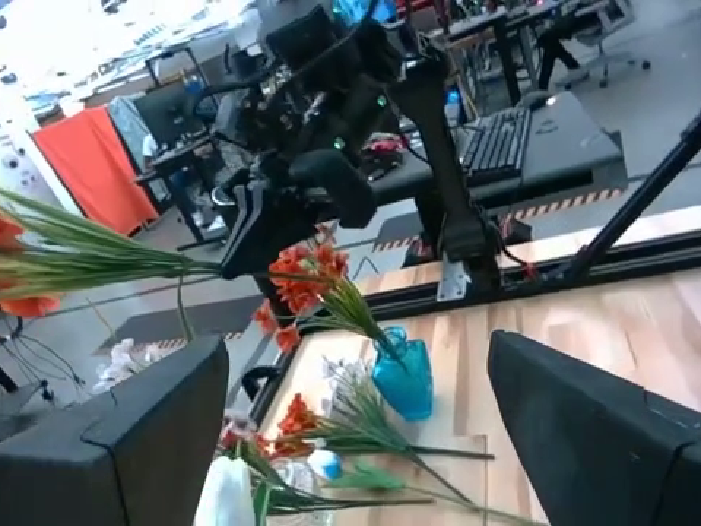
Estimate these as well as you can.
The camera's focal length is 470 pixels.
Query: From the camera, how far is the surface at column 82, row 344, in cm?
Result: 365 cm.
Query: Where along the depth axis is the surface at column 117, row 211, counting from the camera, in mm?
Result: 5511 mm.
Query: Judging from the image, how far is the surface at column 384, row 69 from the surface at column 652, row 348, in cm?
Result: 49 cm.
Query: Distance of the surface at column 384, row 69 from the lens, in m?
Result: 0.42 m.
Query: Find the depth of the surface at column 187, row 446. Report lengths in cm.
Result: 8 cm.
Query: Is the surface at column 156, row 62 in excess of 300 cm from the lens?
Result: Yes.
